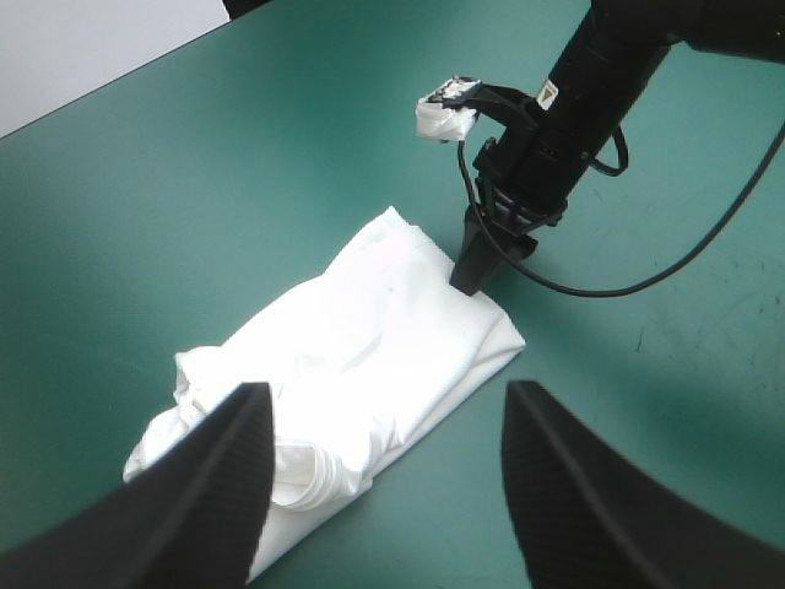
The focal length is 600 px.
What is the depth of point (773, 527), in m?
0.420
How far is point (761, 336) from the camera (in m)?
0.489
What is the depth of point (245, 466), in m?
0.098
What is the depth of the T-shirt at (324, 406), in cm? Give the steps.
True span ≈ 15.3 cm
Opposite edges: (248, 321), (382, 470)
Apparent span = sqrt((382 - 248)^2 + (470 - 321)^2) = 200 px
Depth = focal length * true span / apparent span = 600 * 15.3 / 200 = 45.9 cm
